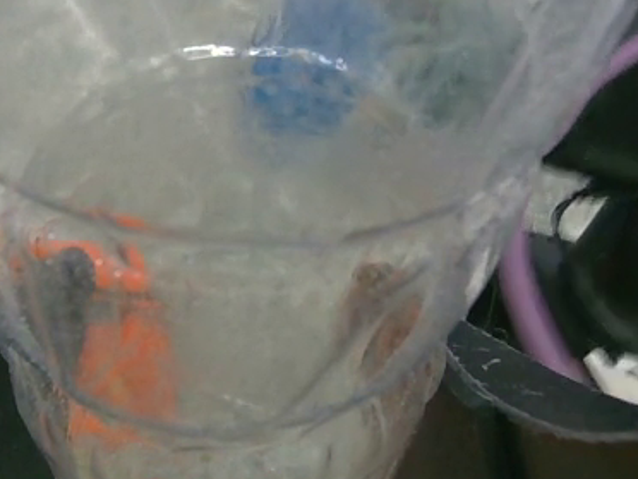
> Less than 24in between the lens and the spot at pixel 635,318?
Yes
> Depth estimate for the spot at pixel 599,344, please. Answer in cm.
29.5cm
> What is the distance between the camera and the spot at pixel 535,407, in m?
0.077m
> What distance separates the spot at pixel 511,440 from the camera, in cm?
7.0cm
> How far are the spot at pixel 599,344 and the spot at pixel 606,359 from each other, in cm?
0.8cm
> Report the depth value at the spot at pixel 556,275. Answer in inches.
12.4in
